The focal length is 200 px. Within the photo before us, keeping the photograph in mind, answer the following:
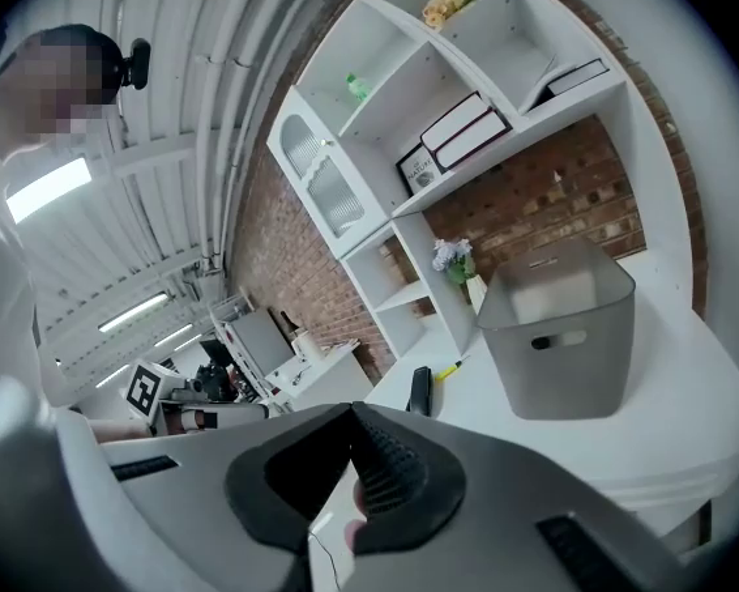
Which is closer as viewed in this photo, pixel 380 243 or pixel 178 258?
pixel 380 243

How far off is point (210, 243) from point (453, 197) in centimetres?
277.0

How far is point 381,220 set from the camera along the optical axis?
0.579m

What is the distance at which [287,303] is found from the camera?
2016mm

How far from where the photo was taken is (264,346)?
2.241m

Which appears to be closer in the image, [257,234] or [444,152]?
[444,152]

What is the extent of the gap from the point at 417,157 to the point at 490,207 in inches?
12.51

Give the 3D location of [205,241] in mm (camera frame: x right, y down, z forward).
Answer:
(-1940, -689, 1888)

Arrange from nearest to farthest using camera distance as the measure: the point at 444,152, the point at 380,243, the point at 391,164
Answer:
1. the point at 444,152
2. the point at 391,164
3. the point at 380,243

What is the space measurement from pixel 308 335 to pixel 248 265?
5.109ft

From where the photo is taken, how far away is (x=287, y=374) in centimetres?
152.2

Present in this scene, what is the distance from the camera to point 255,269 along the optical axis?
222.1 cm

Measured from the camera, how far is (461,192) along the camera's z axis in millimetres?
680

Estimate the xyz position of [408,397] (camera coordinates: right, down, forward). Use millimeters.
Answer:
(125, 318, 574)

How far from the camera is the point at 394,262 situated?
1.004 metres

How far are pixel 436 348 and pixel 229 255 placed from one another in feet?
10.733

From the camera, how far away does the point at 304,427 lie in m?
0.076

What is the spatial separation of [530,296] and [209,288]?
4397 mm

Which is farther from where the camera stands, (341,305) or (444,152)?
(341,305)

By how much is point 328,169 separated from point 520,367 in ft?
2.505

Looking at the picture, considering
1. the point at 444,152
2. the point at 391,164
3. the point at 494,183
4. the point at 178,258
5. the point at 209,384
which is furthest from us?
the point at 209,384

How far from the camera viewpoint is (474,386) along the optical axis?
0.474 meters

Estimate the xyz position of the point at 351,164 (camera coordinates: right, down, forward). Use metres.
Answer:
(-0.048, -0.404, 0.545)
